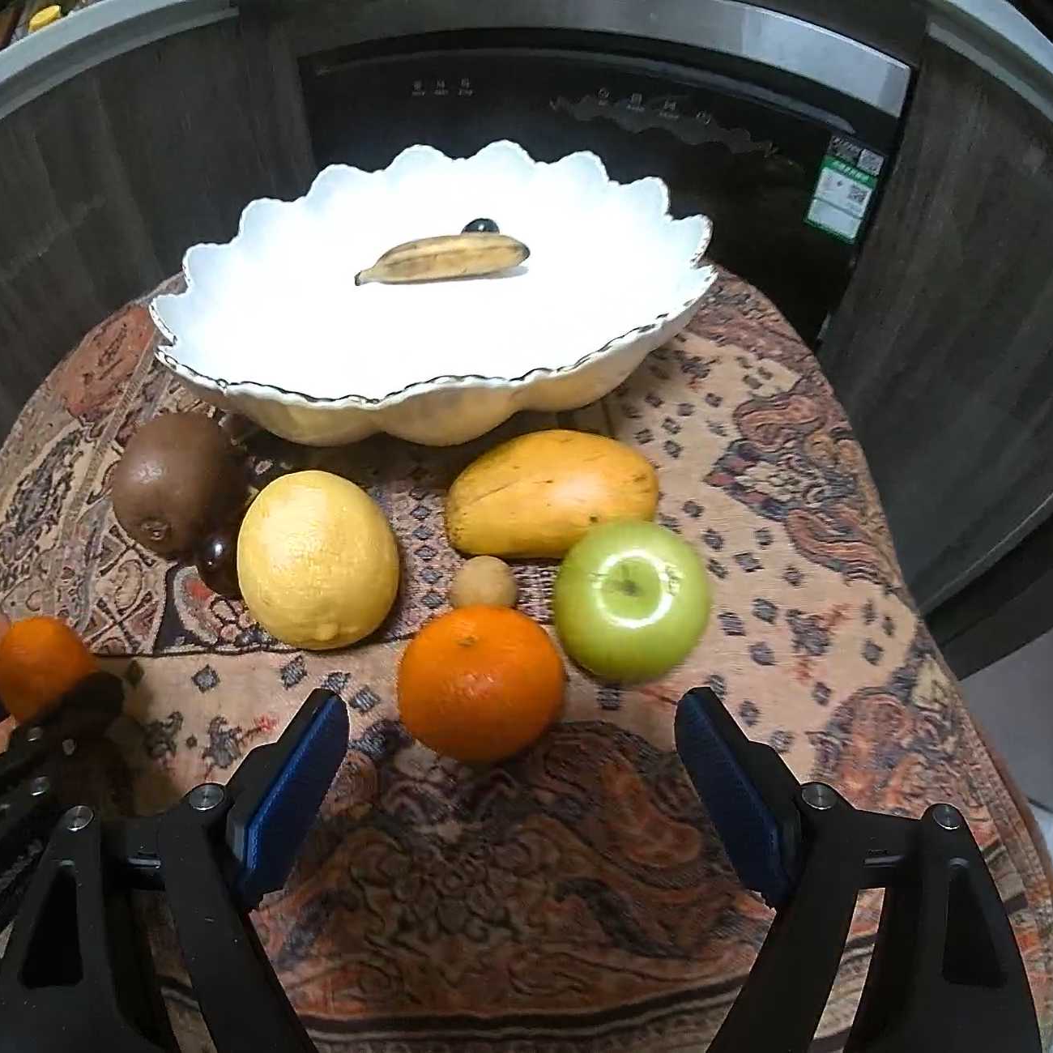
Of the two, the small tan fruit and the green apple, the farther is the small tan fruit.
The small banana located at (443, 260) lies at a distance from the lemon located at (317, 561) of about 21.1 cm.
The distance between the lens and the kiwi is 16.1 cm.
The maximum extent of the mango is roughly 7.5 cm.
Comparing the small banana with the mango, the object at greater depth is the small banana.
From the image, the width of the mango is estimated at 4.6 cm.
